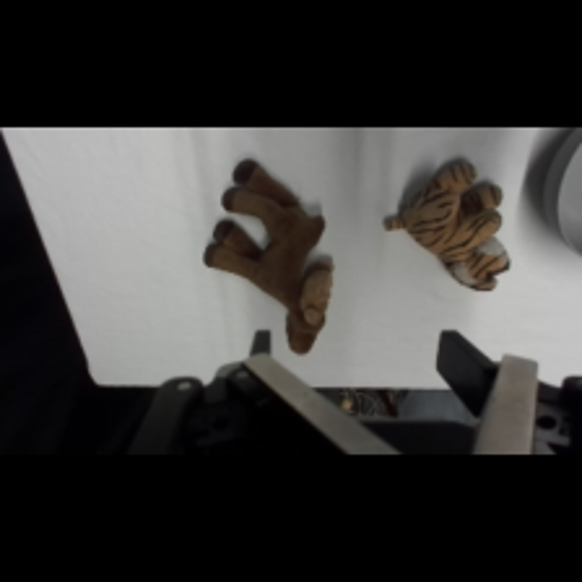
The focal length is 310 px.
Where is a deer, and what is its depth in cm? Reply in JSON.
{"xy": [274, 248], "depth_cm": 35.4}
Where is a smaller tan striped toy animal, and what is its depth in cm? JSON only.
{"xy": [455, 224], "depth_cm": 32.1}
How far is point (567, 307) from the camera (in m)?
0.405
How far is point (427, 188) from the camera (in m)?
0.345
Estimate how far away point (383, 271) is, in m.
0.407
